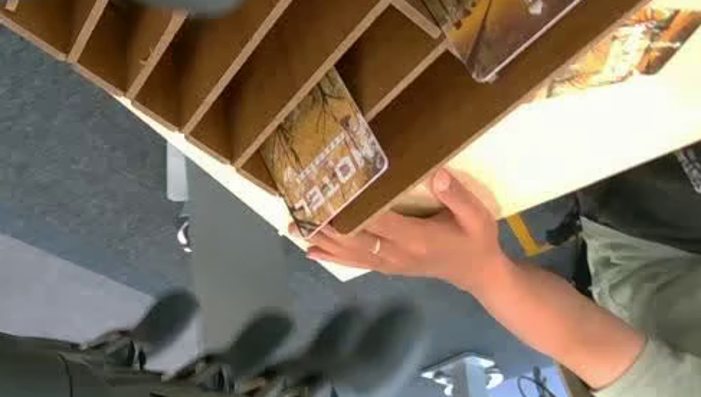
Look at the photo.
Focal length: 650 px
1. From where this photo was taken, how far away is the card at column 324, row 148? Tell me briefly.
Close to 252 mm.
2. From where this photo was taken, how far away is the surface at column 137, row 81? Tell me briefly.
Close to 235 mm.
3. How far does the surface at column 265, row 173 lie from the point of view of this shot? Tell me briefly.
Around 273 mm.
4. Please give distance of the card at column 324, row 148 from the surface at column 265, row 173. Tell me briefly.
Straight line: 34 mm.
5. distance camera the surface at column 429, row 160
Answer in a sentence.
The depth is 249 mm.
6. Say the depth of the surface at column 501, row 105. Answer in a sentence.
The camera is 230 mm from the surface at column 501, row 105.
